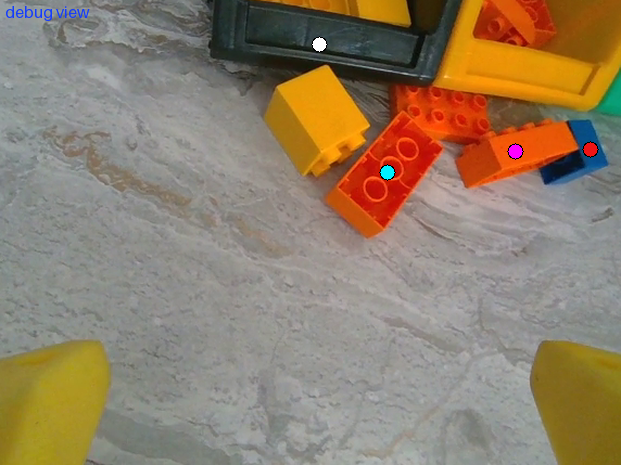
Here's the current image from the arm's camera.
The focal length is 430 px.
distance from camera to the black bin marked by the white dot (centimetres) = 21.1
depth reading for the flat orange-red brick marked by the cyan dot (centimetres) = 22.1
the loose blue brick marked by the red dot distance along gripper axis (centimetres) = 17.8
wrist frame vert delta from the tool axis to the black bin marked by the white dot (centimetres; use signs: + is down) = -5.3
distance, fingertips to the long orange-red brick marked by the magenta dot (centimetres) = 19.1
